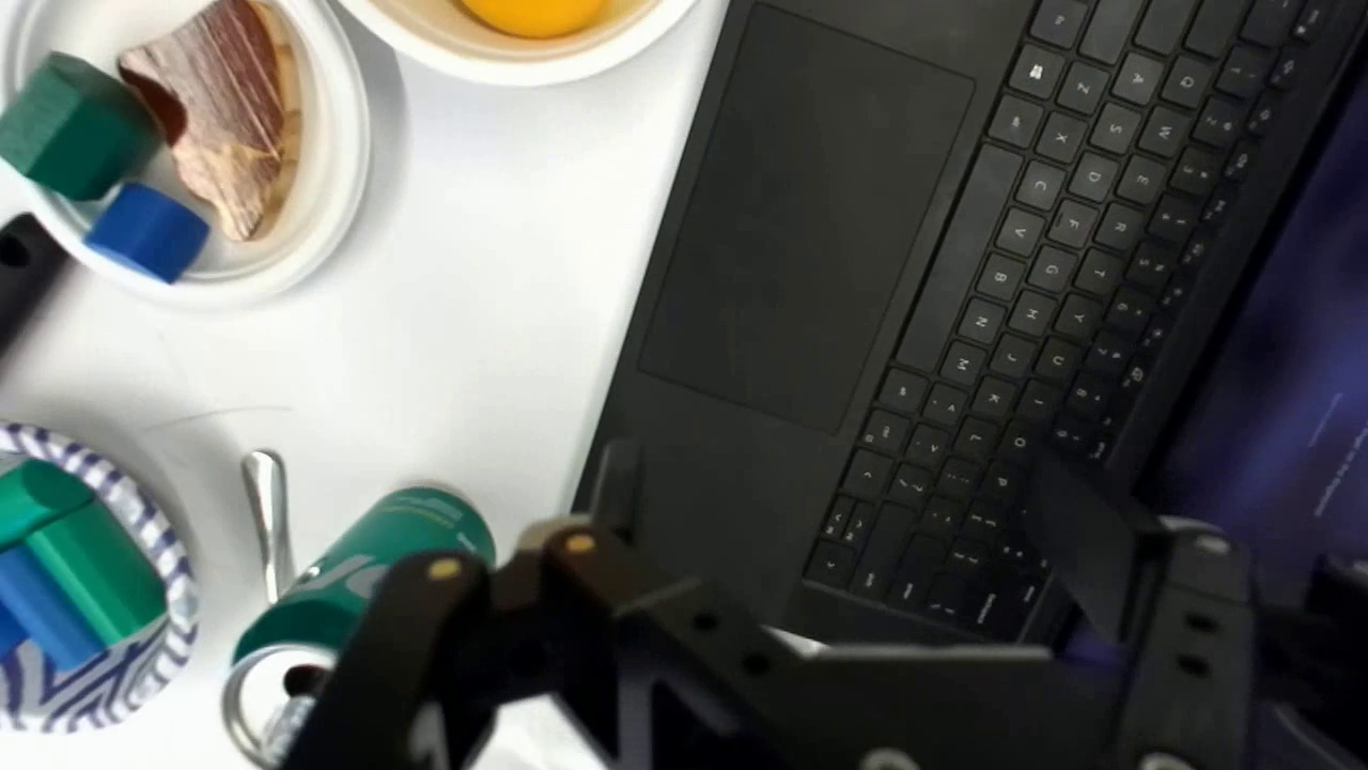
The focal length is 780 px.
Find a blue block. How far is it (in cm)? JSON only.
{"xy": [148, 233], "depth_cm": 30.8}
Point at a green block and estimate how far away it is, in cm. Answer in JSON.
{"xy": [74, 128], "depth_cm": 28.8}
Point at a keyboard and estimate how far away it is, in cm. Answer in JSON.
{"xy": [1027, 311], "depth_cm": 31.9}
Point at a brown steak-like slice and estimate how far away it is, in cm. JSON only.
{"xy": [218, 118], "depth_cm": 30.3}
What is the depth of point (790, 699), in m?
0.079
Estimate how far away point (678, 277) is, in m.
0.319
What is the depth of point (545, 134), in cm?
30.9
